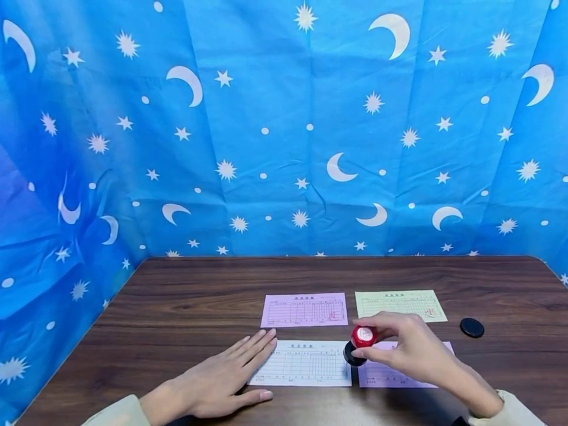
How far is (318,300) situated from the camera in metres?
0.616

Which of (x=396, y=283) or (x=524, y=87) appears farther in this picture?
(x=396, y=283)

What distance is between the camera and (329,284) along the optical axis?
25.65 inches

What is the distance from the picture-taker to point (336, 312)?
0.589 metres

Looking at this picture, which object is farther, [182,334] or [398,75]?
[182,334]

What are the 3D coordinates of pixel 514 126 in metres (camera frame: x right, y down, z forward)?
(0.437, -0.183, 0.505)

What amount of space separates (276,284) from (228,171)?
0.298 m

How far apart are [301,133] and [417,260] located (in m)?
0.441

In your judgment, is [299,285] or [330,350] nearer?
[330,350]

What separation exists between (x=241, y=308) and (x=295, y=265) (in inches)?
6.92

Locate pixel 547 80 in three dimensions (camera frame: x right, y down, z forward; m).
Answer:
(0.465, -0.260, 0.462)

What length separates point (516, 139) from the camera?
0.516 m

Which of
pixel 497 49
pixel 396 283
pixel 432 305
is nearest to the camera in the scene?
pixel 497 49

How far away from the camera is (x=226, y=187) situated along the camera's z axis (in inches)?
25.87

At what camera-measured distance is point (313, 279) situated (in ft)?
2.206

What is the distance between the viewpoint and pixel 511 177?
553 millimetres

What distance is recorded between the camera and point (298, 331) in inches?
21.64

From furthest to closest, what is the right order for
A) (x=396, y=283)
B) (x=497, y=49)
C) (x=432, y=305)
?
(x=396, y=283), (x=432, y=305), (x=497, y=49)

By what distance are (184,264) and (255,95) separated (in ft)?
1.629

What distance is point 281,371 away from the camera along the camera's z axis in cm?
50.1

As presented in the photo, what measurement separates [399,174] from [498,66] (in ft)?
0.864

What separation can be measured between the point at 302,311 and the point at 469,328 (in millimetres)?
323

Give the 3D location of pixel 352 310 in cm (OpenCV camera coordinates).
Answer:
(14.0, 22.1, 58.3)
